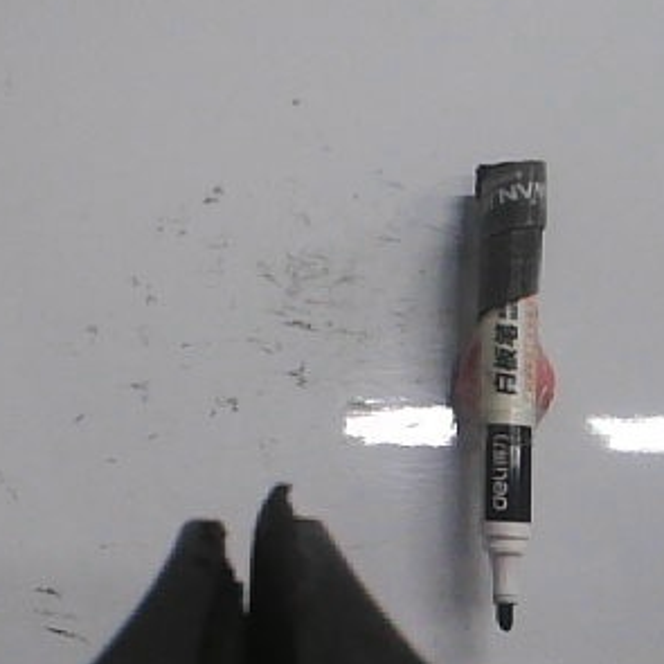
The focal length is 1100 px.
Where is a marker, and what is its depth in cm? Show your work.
Position in the image: (509, 187)
Opposite edges: (510, 163), (515, 602)
Size in the image = sqrt((515 - 510)^2 + (602 - 163)^2) = 439 px
Physical size ≈ 13.0 cm
Distance from the camera = focal length * physical size / size in the image = 1100 * 13.0 / 439 = 32.6 cm
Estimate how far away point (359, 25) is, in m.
0.366
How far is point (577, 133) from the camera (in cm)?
36.3
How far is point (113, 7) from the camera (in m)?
0.365
